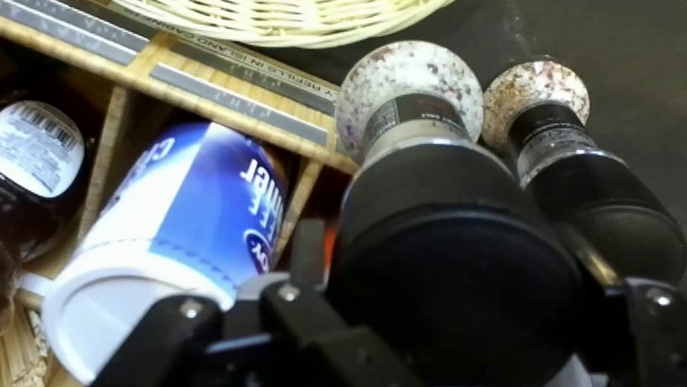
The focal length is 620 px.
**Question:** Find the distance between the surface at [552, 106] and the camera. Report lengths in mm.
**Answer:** 322 mm

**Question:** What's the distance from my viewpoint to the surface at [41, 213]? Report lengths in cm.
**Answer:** 30.3 cm

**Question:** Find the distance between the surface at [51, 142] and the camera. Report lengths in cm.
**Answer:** 31.8 cm

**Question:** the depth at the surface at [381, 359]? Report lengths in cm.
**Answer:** 9.5 cm

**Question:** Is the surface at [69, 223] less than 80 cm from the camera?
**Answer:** yes

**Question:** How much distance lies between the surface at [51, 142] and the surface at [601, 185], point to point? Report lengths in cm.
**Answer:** 26.4 cm

